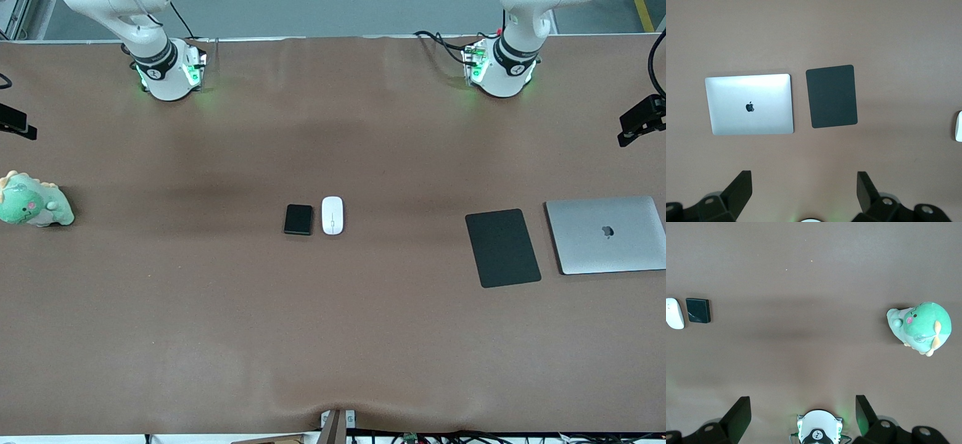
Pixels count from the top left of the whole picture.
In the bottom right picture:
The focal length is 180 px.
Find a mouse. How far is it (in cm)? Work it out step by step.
Position in the image: (674, 312)
Endpoints: (675, 298), (675, 329)
Apparent size = 329 - 298 = 31 px
True size ≈ 11.2 cm
Distance = focal length · true size / apparent size = 180 · 11.2 / 31 = 65.0 cm
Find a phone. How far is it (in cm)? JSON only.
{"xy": [698, 310], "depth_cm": 61.4}
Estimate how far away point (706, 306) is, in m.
0.612
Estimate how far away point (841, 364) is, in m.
0.654
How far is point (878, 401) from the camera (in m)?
0.692
